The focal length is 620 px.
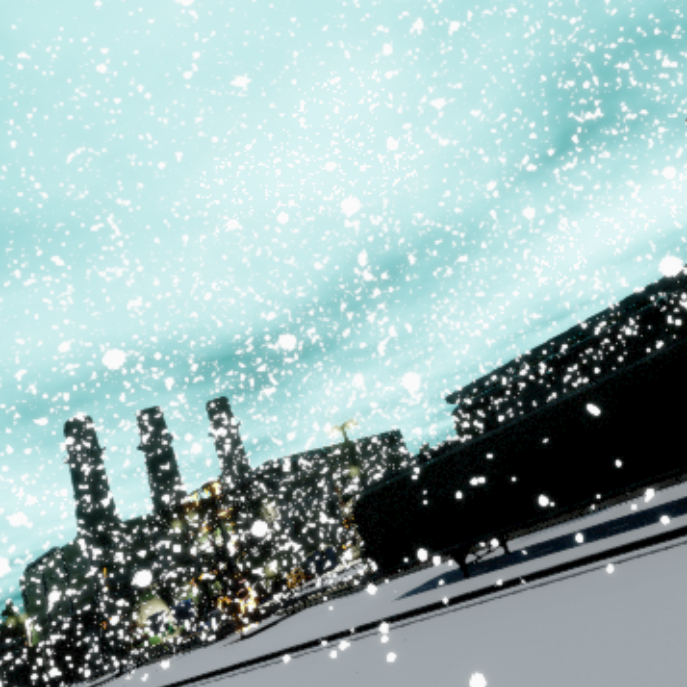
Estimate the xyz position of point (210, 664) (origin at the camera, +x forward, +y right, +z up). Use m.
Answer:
(26.92, -4.95, -12.74)

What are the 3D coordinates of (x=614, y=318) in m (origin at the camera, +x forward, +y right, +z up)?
(43.97, 20.75, 1.93)

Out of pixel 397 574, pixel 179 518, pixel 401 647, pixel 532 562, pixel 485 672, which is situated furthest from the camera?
pixel 179 518

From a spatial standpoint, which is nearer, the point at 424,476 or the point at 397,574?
the point at 424,476

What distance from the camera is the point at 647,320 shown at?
135 ft

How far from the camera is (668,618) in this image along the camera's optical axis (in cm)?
843

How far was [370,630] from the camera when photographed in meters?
18.9

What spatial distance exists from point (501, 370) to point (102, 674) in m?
42.2

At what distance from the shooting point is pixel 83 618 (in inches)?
3265

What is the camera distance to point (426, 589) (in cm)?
2084

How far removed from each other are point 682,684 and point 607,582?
20.1 ft

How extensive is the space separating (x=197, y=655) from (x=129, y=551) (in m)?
53.0

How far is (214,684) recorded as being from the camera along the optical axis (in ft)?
75.0

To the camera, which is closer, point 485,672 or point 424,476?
point 485,672

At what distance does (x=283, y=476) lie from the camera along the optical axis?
269ft

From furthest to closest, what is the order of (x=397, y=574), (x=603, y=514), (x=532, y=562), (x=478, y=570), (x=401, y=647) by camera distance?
(x=397, y=574)
(x=603, y=514)
(x=478, y=570)
(x=532, y=562)
(x=401, y=647)

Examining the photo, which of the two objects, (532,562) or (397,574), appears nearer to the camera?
(532,562)

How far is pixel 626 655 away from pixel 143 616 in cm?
8333

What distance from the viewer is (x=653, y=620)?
8650 mm

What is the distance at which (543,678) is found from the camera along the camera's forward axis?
8.47m

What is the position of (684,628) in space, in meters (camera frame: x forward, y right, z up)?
(7.81, 4.52, -3.72)

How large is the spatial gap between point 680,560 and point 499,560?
9393 mm

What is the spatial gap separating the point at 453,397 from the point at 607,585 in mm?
43522
